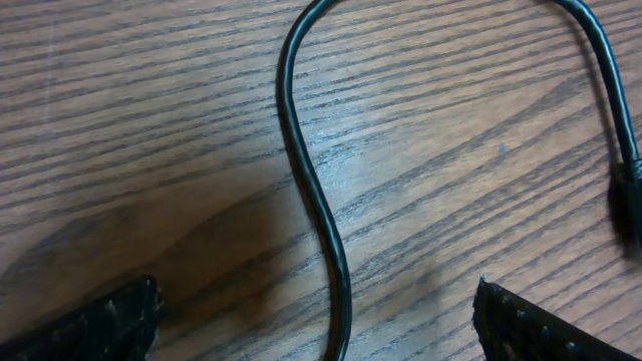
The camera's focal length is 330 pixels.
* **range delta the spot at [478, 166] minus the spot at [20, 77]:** 2.6 centimetres
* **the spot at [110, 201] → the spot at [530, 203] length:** 14.5 centimetres
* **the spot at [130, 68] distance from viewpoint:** 9.9 centimetres
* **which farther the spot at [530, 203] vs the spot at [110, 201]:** the spot at [530, 203]
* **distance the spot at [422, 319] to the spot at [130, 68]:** 12.7 centimetres
